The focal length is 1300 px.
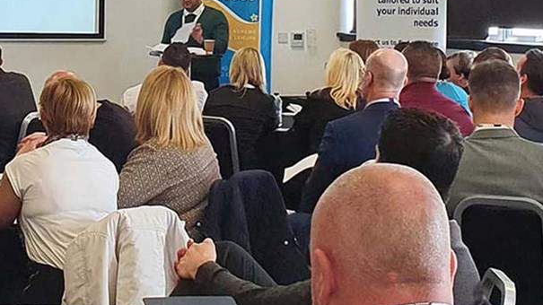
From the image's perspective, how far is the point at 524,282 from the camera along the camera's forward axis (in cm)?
462

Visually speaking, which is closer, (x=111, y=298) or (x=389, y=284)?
(x=389, y=284)

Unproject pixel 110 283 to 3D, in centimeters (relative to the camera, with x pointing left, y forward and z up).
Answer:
(47, 376, -38)

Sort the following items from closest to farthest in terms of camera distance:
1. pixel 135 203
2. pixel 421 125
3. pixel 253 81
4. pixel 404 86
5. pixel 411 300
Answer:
pixel 411 300, pixel 421 125, pixel 135 203, pixel 404 86, pixel 253 81

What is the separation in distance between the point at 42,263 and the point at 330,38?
820cm

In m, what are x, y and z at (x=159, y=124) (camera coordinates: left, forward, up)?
(0.41, 4.79, 0.10)

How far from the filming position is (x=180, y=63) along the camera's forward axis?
8.34 m

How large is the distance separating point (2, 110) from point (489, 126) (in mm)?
3280

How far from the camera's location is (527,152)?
482 centimetres

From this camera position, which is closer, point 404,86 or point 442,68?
point 404,86

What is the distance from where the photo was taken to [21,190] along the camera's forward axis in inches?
175

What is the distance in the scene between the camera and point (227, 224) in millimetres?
4191

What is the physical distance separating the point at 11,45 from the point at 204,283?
8781mm

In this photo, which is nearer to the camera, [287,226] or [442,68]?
[287,226]

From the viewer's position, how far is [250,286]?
326 centimetres

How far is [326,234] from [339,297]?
9 cm

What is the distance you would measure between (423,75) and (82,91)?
2.24 metres

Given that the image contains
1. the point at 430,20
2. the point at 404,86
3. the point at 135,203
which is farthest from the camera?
the point at 430,20

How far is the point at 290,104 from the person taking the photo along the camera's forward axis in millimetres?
10238

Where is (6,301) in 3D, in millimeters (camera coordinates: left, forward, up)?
(968, 4721, -547)

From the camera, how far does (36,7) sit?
11789 millimetres

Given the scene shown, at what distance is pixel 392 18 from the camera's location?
35.7 ft

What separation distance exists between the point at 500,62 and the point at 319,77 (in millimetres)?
7458
